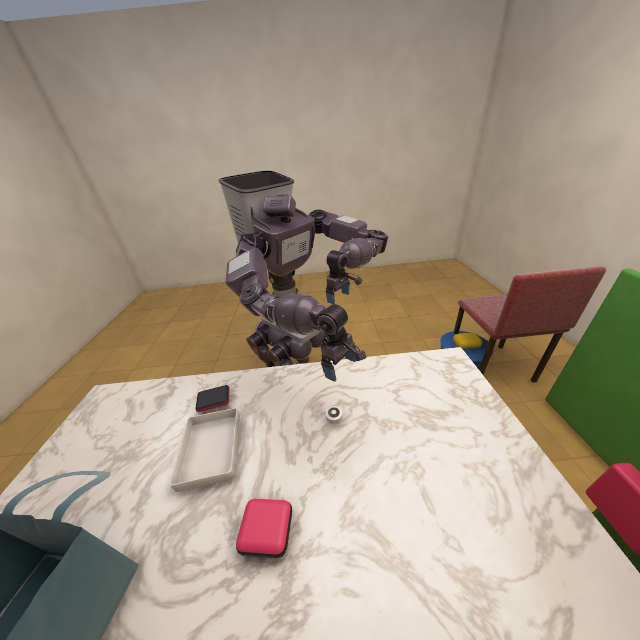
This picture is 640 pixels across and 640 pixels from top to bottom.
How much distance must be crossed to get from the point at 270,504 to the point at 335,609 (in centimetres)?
25.1

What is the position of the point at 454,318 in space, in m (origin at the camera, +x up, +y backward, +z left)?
(0.015, -2.607, -1.343)

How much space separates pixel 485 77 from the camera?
2734 mm

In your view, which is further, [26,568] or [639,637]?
[26,568]

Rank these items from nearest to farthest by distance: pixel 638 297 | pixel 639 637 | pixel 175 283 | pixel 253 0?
1. pixel 639 637
2. pixel 638 297
3. pixel 253 0
4. pixel 175 283

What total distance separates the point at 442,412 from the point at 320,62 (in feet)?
11.034

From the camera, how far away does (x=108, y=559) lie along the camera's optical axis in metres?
0.573

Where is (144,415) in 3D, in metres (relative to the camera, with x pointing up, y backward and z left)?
(-0.381, -1.043, 0.701)

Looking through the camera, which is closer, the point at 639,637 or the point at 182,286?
the point at 639,637

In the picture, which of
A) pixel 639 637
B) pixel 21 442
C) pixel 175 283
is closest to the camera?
pixel 639 637

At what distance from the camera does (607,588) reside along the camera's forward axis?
0.557 meters

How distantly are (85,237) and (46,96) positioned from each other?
1.356 metres

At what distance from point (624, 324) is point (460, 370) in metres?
0.897

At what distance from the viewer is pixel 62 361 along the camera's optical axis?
252.6 centimetres

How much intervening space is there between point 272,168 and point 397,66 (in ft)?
5.299

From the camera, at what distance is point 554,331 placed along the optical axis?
1.588m

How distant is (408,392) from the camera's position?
1.025m

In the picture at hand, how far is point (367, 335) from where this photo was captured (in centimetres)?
250.2

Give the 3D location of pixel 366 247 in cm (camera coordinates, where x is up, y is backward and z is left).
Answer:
(31.3, -112.7, -20.1)

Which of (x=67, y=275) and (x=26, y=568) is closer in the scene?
(x=26, y=568)

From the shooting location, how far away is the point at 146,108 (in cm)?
271.3

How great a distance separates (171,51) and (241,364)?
3051 mm

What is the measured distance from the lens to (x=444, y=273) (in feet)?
11.316
